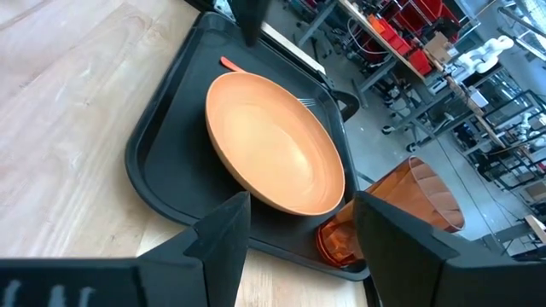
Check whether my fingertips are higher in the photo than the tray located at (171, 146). No.
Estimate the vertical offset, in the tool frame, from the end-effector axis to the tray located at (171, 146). 1.6 inches down.
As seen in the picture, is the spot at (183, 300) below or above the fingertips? Below.
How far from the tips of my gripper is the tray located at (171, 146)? Around 9.1 inches.
